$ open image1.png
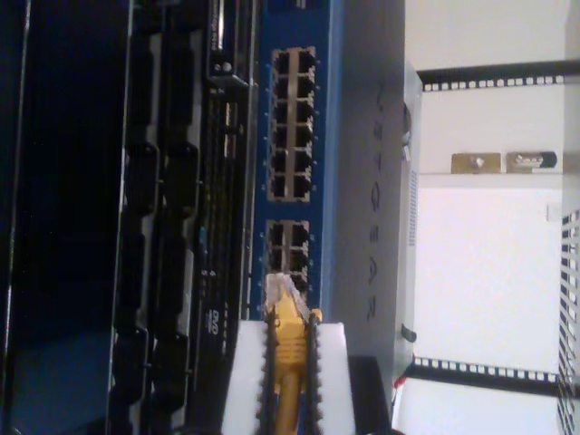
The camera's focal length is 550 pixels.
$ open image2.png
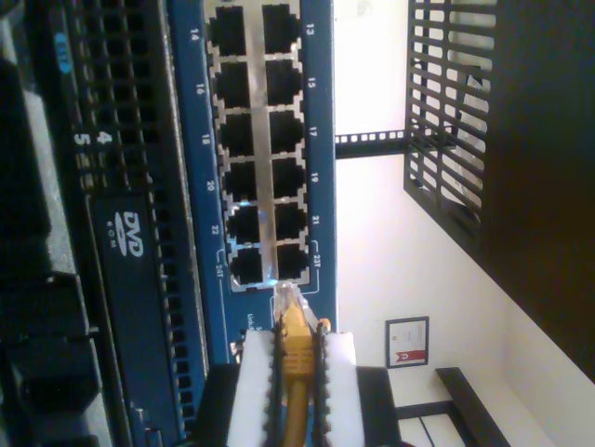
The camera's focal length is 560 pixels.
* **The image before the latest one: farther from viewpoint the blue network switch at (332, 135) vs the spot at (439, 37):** The spot at (439, 37).
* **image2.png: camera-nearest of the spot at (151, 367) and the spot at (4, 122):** The spot at (4, 122).
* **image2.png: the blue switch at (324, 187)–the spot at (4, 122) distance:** 3in.
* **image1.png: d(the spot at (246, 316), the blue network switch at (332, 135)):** 5in.
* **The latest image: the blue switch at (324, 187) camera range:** 7in.
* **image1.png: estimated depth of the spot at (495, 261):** 60in.
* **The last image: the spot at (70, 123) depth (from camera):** 6in.
